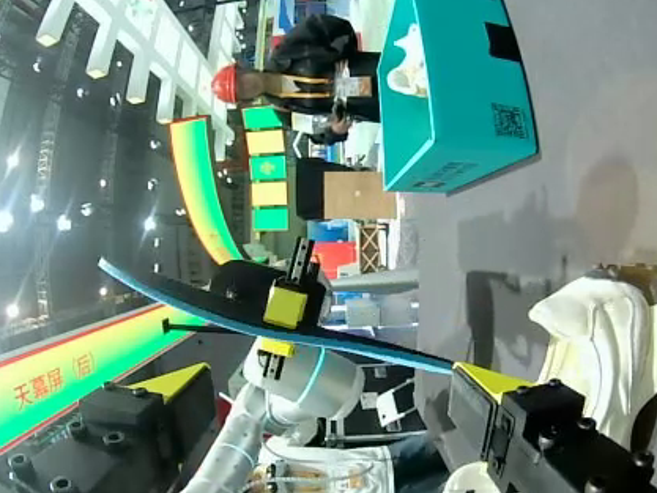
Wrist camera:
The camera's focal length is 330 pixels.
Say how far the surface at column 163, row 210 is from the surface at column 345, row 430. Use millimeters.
It comes to 6421 millimeters.
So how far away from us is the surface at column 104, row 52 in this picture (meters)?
Depth: 4.31 meters.
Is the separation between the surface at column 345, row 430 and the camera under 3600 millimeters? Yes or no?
yes
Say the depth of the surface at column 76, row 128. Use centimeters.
Approximately 435 centimeters.
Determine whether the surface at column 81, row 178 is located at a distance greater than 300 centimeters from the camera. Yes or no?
yes
